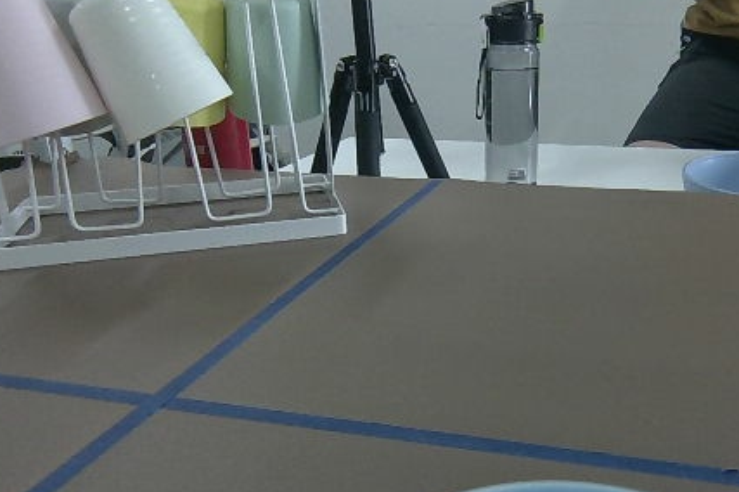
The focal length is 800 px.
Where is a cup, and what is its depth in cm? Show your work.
Pixel: (154, 75)
Edge pixels: (95, 80), (188, 30)
Span in the image = √((188 − 95)² + (80 − 30)²) = 106 px
Real span ≈ 6.4 cm
Depth = focal length × real span / span in the image = 800 × 6.4 / 106 = 48.3 cm
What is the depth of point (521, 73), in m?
0.99
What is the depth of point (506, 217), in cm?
59.5
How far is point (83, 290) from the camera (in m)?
0.47
